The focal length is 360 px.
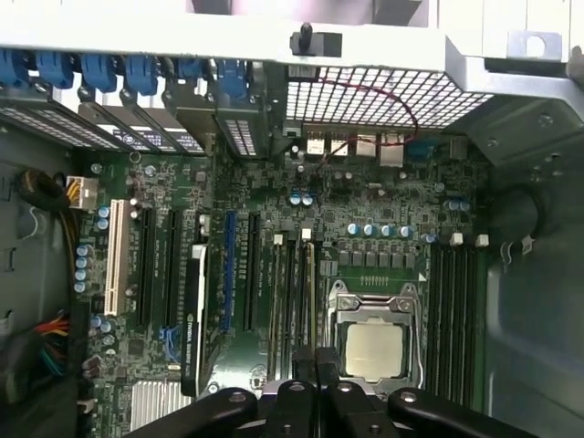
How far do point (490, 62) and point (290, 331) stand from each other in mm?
215

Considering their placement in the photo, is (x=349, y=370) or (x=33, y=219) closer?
(x=33, y=219)

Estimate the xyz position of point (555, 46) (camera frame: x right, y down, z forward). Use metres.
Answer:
(0.115, -0.077, 0.155)

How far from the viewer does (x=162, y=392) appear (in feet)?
0.88

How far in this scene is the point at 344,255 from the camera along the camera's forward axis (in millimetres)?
279

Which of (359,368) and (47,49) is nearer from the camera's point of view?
(47,49)

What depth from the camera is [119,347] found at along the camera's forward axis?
0.904 feet

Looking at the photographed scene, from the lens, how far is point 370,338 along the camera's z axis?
0.28 metres

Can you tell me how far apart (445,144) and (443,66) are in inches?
5.86

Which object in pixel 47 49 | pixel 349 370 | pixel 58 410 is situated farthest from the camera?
pixel 349 370

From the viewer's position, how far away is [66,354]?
0.825 ft

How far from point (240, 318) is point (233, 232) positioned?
0.07 metres

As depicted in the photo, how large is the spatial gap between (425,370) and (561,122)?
0.650 feet

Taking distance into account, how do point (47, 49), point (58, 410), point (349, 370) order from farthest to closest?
point (349, 370)
point (58, 410)
point (47, 49)

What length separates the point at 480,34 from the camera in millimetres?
155

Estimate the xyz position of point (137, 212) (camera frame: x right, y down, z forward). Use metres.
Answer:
(-0.116, -0.009, 0.272)

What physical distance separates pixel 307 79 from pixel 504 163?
0.15 meters

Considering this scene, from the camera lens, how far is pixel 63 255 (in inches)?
10.57

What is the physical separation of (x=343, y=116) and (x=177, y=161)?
0.438 feet

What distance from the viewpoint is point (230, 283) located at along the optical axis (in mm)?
277

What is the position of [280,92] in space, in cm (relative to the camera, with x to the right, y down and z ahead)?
(-0.5, -7.3, 20.0)

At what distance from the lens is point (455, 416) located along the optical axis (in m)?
0.10

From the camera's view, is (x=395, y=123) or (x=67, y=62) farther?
(x=395, y=123)
